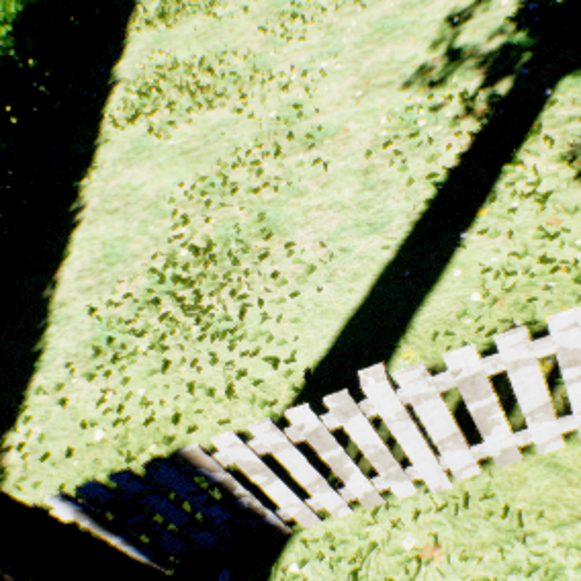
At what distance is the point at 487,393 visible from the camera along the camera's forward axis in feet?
11.7

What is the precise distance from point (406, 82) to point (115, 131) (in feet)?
17.0

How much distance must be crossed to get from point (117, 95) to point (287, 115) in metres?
4.69

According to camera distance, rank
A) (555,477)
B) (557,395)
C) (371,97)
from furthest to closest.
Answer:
(371,97), (557,395), (555,477)

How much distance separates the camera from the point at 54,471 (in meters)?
6.19

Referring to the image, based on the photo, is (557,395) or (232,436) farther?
(557,395)

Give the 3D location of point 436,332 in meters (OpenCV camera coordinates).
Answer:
(1.18, 0.35, 5.15)

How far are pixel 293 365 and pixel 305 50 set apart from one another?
593 cm

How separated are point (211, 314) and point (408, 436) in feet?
10.6

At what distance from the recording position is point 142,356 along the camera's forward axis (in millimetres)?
6743

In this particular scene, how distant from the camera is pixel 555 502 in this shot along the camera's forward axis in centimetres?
387

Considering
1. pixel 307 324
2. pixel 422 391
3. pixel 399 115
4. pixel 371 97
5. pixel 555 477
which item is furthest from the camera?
pixel 371 97

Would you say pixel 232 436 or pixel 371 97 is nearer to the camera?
pixel 232 436

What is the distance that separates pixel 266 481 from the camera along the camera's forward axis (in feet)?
13.3

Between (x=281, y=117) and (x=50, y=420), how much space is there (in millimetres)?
4758

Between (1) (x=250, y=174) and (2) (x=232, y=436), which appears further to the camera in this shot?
(1) (x=250, y=174)

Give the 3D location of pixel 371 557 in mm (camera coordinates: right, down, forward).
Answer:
(540, 1763, 4182)

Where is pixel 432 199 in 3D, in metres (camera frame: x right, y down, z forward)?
(1.39, -0.86, 6.31)

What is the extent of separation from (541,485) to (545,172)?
9.98 ft

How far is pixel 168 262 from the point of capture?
763cm

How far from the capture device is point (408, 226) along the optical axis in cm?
621

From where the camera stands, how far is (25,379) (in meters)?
7.44

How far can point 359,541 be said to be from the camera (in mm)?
4300
